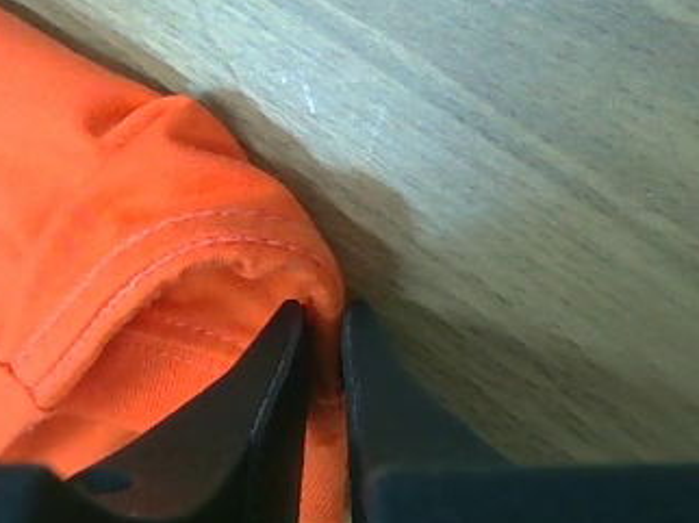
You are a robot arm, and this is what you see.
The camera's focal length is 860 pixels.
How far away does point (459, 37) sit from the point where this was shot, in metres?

Looks like 0.129 metres.

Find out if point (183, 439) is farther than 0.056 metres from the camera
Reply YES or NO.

YES

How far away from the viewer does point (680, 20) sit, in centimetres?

Looks like 11.3 centimetres.

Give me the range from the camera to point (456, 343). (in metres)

Roughly 0.146 metres.

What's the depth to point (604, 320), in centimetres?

That's 13.2 centimetres.

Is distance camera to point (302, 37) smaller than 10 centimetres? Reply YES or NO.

NO

